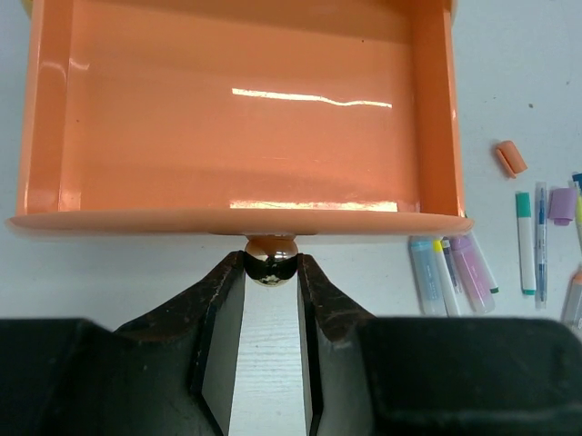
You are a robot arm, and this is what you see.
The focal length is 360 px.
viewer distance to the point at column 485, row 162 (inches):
17
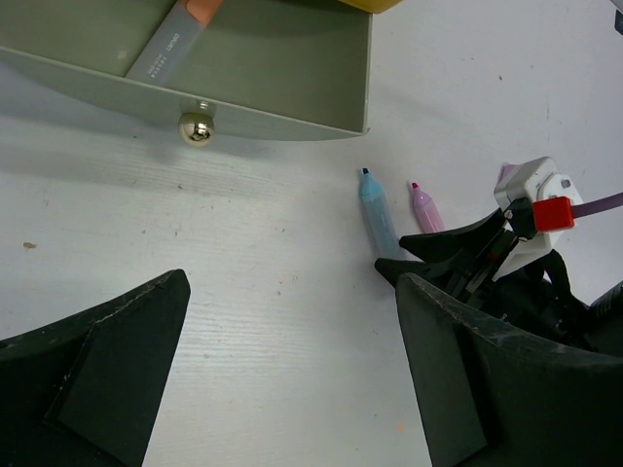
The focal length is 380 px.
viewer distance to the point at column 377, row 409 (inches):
16
